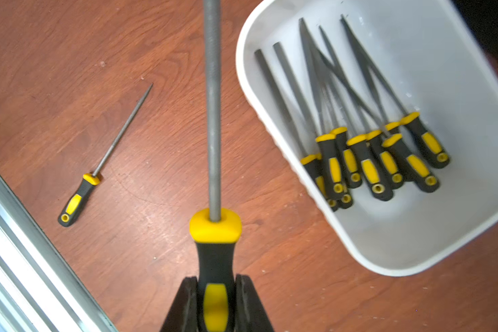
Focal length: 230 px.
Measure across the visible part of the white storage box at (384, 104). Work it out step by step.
Physical span: about 17.0 cm
Edge pixels: (291, 166), (476, 45)
Span in the image = sqrt((476 - 291)^2 + (166 - 45)^2) = 221 px
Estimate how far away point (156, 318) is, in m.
0.267
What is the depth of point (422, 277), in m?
0.263
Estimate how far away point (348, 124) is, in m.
0.242
